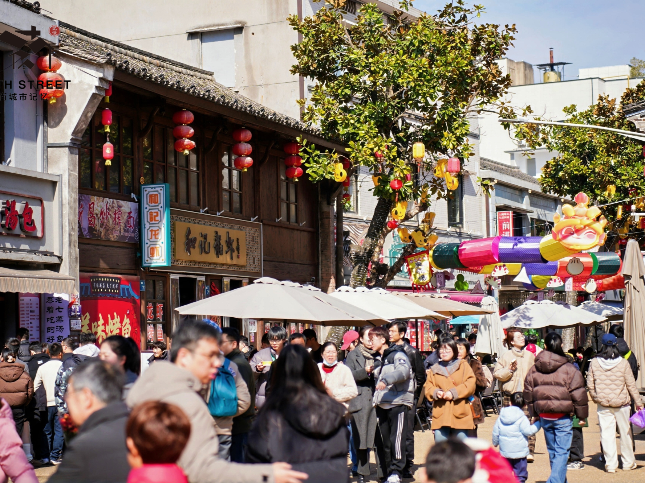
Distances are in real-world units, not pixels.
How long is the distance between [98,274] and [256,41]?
12018 mm

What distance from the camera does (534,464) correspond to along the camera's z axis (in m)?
12.2

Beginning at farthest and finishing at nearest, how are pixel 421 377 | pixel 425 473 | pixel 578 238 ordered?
pixel 578 238 > pixel 421 377 > pixel 425 473

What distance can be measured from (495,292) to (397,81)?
19.5m

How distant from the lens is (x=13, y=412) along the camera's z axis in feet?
37.8

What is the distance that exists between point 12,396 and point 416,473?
5.19 meters

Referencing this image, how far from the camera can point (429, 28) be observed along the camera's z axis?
719 inches

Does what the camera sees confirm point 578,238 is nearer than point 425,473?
No

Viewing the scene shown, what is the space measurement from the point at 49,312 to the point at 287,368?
33.2 ft

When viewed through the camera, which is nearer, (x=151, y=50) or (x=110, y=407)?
(x=110, y=407)

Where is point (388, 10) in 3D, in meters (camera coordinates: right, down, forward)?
(2.25, -7.86, 30.54)

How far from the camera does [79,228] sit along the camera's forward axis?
15273 millimetres

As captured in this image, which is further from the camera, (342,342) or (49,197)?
(342,342)

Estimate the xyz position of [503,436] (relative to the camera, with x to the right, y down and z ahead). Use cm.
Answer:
(179, 194, 892)

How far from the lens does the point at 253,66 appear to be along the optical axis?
25.9 m

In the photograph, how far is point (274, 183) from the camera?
21607mm

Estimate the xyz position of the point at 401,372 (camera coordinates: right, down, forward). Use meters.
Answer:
(0.86, 1.45, 9.86)

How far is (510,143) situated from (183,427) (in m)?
44.0

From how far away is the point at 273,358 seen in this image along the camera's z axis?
10.9 meters

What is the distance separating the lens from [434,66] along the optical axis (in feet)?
58.5

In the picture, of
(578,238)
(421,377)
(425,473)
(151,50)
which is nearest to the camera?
(425,473)

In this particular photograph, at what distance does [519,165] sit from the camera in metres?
46.2

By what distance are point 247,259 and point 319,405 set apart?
15145 millimetres
